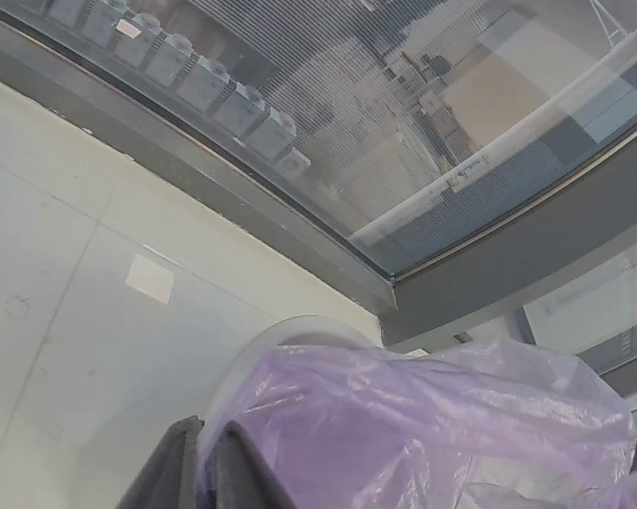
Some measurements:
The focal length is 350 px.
- Does point (x=19, y=442) or point (x=298, y=268) sit farther from the camera?
- point (x=298, y=268)
- Quick one: depth of point (x=301, y=95) (m)?
- 0.514m
- Estimate the depth separation of point (x=504, y=283) relative to point (x=392, y=11). [m]
- 0.225m
